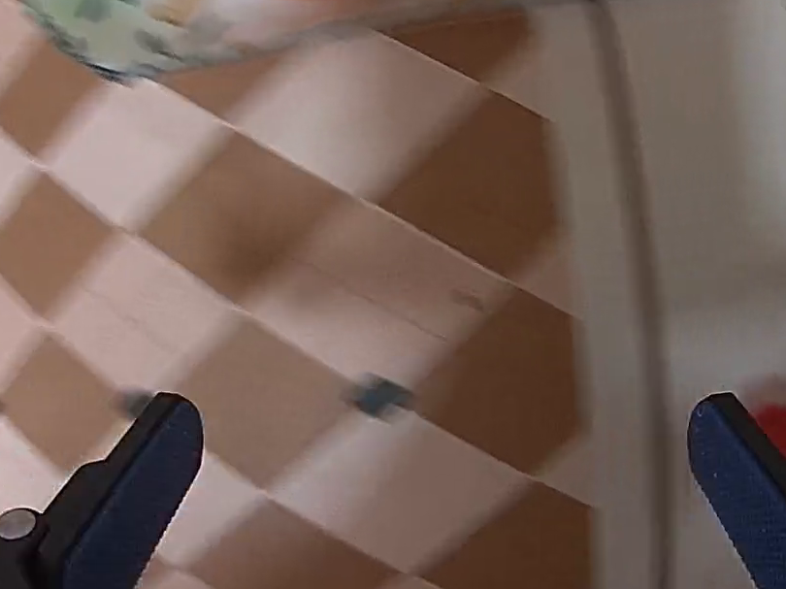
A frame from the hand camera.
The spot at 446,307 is 0.0 centimeters above the tabletop.
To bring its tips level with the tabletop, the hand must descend 4.4 centimeters.
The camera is 17.7 centimeters above the tabletop.
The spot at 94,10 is 1.8 centimeters above the tabletop.
